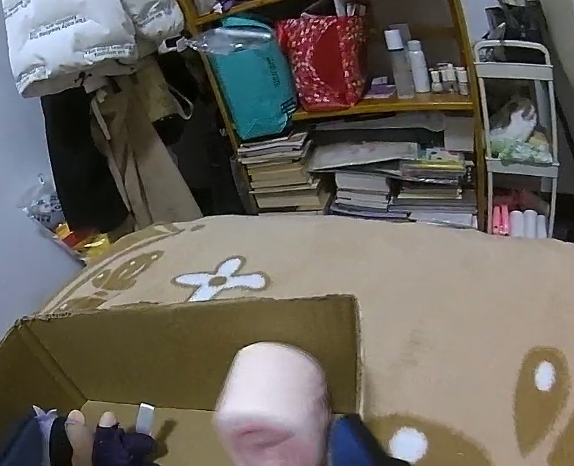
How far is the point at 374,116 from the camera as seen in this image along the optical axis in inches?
41.87

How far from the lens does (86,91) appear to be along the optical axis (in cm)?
97.9

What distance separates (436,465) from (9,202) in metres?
1.31

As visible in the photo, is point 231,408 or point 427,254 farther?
point 427,254

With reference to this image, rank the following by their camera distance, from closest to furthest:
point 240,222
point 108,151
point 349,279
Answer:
point 349,279 < point 240,222 < point 108,151

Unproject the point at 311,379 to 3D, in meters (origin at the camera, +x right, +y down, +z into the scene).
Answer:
(0.016, 0.079, 0.217)

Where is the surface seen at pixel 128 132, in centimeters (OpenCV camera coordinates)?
(-43.9, -30.2, 110.2)

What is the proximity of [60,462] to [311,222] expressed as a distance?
41.8cm

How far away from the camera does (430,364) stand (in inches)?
11.77

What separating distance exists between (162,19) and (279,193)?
0.58 m

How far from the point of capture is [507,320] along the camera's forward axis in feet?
1.05

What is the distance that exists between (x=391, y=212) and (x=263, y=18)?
624mm

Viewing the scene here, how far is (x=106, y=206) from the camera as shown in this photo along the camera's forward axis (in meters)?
1.13

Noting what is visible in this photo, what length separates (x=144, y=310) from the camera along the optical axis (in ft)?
0.77

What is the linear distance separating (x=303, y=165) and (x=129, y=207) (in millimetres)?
533

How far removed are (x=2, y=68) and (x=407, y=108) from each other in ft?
3.97

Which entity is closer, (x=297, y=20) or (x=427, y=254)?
(x=427, y=254)

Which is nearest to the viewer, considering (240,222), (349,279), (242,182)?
(349,279)

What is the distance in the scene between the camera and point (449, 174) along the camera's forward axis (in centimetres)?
104.2

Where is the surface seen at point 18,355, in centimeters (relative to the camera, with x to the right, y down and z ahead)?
(-19.7, 8.7, 24.7)

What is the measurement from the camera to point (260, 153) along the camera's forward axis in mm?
1139

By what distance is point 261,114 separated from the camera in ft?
3.50

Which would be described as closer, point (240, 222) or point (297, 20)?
point (240, 222)
